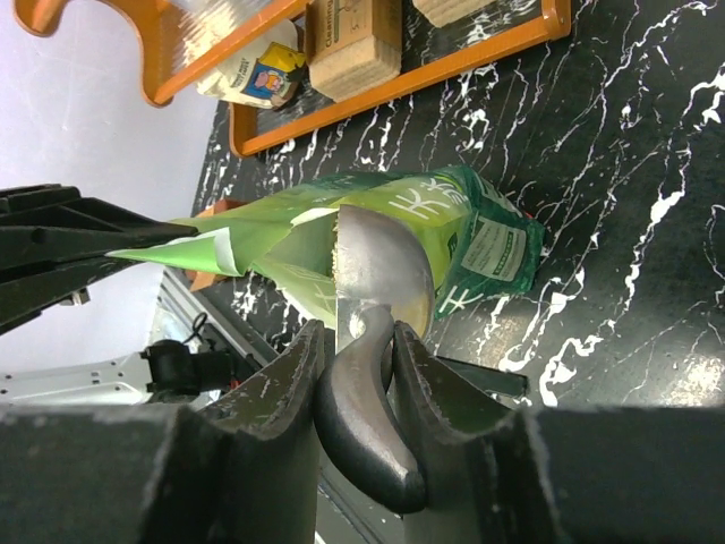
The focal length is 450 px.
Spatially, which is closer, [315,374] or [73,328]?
[315,374]

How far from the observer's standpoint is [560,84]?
1.285 ft

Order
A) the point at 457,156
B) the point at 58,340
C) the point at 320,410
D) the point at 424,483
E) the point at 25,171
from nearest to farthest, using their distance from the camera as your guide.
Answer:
1. the point at 424,483
2. the point at 320,410
3. the point at 457,156
4. the point at 25,171
5. the point at 58,340

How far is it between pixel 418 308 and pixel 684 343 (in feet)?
0.880

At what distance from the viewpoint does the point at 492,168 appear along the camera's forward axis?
434mm

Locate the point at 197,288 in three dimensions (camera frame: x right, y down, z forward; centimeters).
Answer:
(-29.0, 2.0, 75.9)

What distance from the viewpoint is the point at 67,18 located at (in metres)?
0.639

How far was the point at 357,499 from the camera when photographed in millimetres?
543

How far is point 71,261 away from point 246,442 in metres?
0.251

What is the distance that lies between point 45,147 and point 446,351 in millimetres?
691

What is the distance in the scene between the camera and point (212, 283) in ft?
2.358

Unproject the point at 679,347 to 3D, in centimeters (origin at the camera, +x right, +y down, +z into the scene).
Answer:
(23.4, 5.3, 32.9)

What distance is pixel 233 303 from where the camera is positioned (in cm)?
74.1

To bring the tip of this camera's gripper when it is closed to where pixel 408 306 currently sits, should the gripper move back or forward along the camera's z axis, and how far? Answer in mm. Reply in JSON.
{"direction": "forward", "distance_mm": 20}

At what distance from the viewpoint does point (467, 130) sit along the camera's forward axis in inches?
17.88

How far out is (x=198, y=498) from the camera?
0.041m

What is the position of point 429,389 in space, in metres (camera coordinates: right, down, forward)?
(0.013, 0.022, 0.089)

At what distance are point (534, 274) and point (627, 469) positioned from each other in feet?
1.284

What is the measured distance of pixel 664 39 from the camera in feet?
1.114

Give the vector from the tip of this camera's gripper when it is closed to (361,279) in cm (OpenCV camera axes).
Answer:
(0.0, -1.8, 1.5)

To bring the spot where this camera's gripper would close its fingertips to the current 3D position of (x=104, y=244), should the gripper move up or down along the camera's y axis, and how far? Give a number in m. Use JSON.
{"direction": "up", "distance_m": 0.038}

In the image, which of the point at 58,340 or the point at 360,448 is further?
the point at 58,340

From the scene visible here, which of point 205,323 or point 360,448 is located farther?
point 205,323

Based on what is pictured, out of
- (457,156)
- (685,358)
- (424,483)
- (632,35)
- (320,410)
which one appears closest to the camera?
(424,483)

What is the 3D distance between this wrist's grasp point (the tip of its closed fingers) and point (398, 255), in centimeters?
4.0

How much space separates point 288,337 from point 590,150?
44.7cm

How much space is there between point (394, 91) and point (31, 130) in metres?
0.574
